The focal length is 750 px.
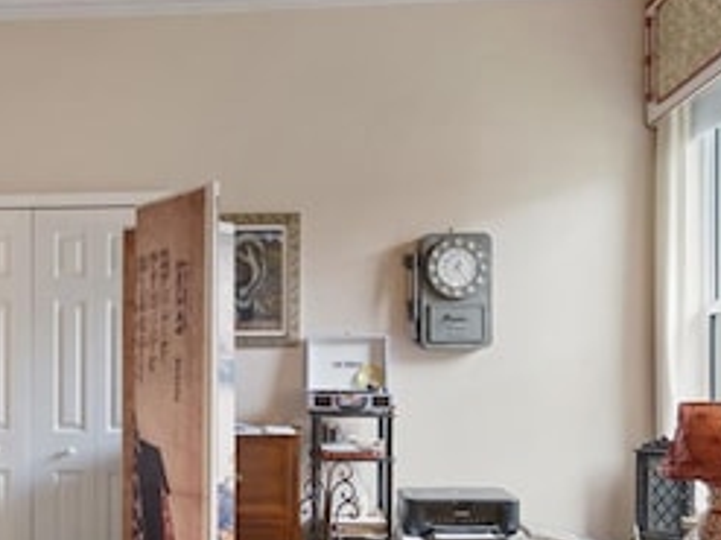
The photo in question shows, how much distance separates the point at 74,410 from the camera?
11.4ft

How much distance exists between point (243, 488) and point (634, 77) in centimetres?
255

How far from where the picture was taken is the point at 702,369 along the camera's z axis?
345cm

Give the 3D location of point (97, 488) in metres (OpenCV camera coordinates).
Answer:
(-1.30, 1.08, 3.45)

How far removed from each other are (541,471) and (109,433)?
2.06 meters

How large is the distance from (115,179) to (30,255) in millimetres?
564

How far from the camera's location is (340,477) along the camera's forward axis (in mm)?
3444

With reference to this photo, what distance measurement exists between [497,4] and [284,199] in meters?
1.32

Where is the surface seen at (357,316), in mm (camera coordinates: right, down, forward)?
(-41, 242, 3617)

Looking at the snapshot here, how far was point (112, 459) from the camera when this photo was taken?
3.47 metres

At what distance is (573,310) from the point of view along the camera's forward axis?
3664 mm

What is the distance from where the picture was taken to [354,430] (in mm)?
3526

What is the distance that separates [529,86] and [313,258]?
1.26 m

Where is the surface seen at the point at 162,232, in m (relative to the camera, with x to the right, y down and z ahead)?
(-0.70, -0.12, 2.55)

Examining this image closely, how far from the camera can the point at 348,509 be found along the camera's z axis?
3376 mm

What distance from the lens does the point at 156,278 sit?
2.58 metres

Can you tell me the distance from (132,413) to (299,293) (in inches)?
43.7

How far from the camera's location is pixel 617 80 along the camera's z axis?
3793 mm
